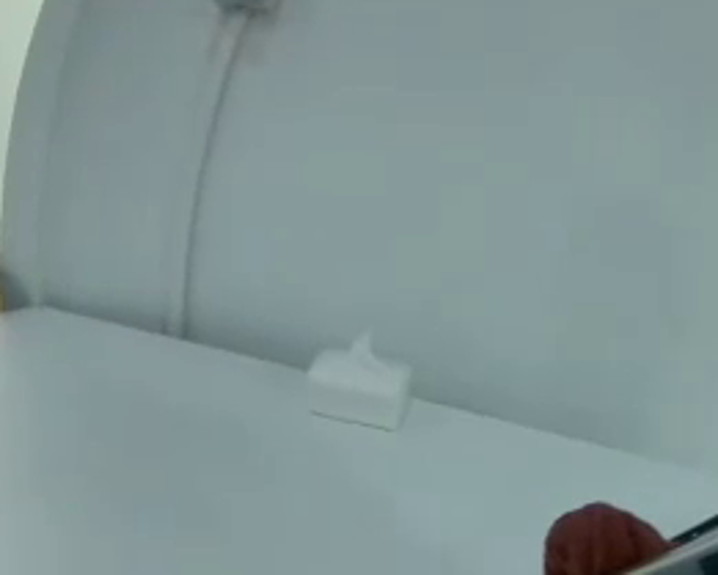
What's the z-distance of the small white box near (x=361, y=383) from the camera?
About 425 millimeters
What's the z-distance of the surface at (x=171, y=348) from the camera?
About 587 millimeters
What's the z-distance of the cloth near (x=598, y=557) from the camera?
About 127 millimeters
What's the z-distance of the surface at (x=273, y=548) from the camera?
About 246 millimeters
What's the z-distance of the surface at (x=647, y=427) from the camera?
About 543 millimeters
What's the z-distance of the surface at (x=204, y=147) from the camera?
About 642 millimeters
